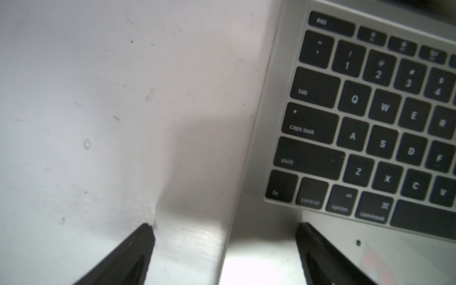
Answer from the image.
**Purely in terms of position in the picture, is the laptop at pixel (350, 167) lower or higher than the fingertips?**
higher

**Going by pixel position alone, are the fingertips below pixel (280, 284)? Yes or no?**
no

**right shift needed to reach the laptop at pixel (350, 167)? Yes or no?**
yes

